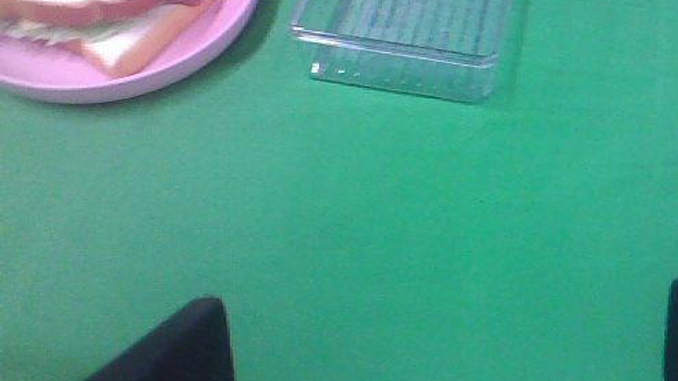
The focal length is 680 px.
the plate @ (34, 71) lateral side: Left.
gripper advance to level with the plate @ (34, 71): 33.3 cm.
